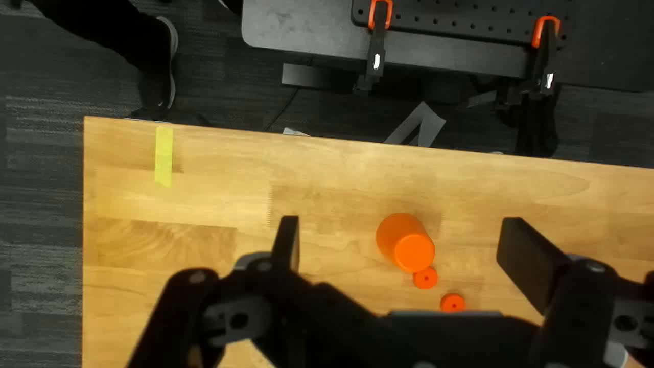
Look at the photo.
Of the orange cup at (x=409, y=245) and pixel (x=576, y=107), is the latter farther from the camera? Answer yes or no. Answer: Yes.
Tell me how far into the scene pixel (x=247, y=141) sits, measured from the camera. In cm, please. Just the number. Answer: 56.2
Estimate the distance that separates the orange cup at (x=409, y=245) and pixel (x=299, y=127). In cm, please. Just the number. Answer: 91.3
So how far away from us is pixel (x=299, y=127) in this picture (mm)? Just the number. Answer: 1340
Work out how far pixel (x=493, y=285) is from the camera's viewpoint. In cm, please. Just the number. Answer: 60.3
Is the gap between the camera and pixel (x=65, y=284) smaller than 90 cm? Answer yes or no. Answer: No.
